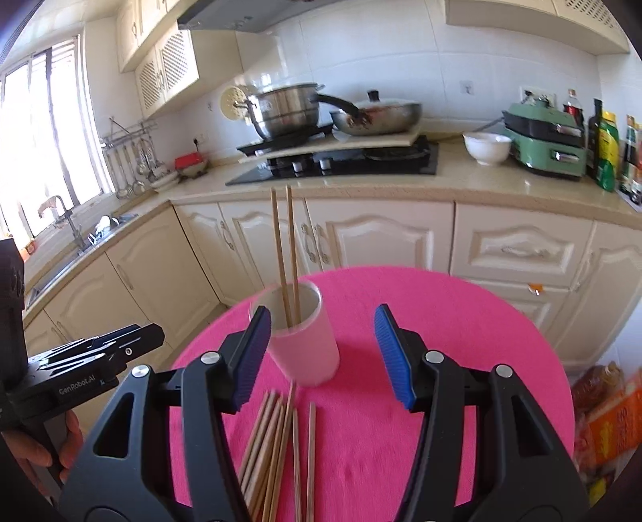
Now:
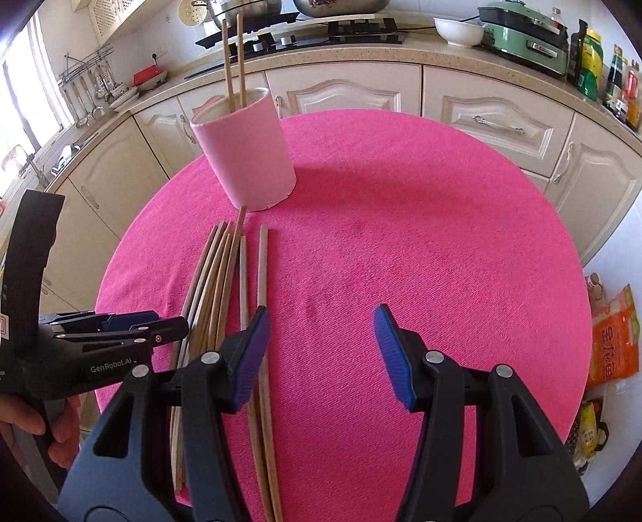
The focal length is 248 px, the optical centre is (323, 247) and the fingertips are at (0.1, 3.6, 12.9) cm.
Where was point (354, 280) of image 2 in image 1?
[382, 455]
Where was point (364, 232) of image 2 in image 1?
[393, 416]
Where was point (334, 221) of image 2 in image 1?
[369, 405]
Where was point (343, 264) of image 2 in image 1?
[374, 442]
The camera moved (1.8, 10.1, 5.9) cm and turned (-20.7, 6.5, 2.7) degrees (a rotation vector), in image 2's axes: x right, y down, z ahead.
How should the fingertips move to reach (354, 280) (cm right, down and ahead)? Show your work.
In image 1: (382, 455)
Lens distortion: too large to triangulate
Estimated depth ≈ 17.9 cm
Right of the camera = (x − centre x) × depth ÷ focal length = (354 − 323) × 17.9 ÷ 248 = 2.2 cm
Down from the camera = (y − centre y) × depth ÷ focal length = (280 − 247) × 17.9 ÷ 248 = 2.4 cm
Offset = (right, down, depth) − fingertips = (2.2, 2.4, 17.9) − (0.1, 3.6, 12.9) = (2.1, -1.2, 5.0) cm
If I closed now, would that point be between the fingertips? no
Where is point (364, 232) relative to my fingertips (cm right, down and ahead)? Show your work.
In image 1: (393, 416)
Lens distortion: too large to triangulate
Estimated depth ≈ 20.5 cm
Right of the camera = (x − centre x) × depth ÷ focal length = (364 − 323) × 20.5 ÷ 248 = 3.4 cm
Down from the camera = (y − centre y) × depth ÷ focal length = (232 − 247) × 20.5 ÷ 248 = -1.2 cm
Offset = (right, down, depth) − fingertips = (3.4, -1.2, 20.5) − (0.1, 3.6, 12.9) = (3.3, -4.8, 7.6) cm
If I closed now, would that point be between the fingertips? no
